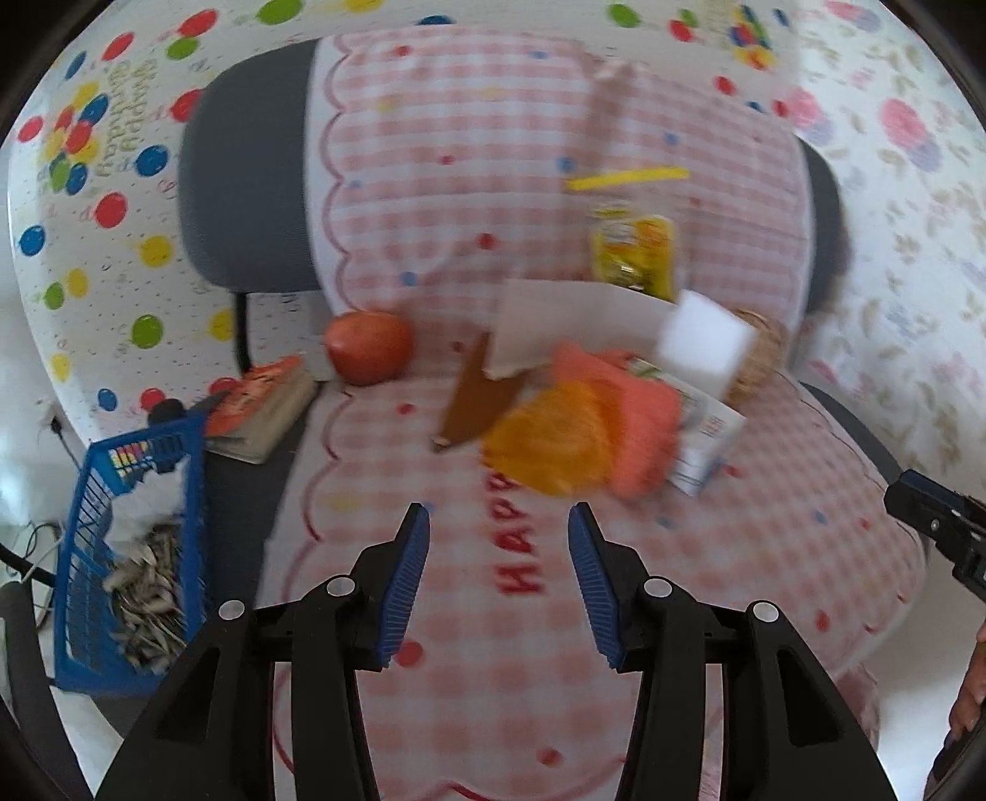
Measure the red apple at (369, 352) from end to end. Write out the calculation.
Physical size ≈ 6.7 cm
Edges: (369, 310), (369, 386)
Size in the image = 386 − 310 = 76 px
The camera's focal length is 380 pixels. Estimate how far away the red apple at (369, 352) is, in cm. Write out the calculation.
Depth = focal length × physical size ÷ size in the image = 380 × 6.7 ÷ 76 = 33.5 cm
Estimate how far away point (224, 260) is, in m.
0.270
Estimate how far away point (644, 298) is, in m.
0.331
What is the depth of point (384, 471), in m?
0.248
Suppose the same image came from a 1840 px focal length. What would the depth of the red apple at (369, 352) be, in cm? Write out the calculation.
Depth = focal length × physical size ÷ size in the image = 1840 × 6.7 ÷ 76 = 162.2 cm
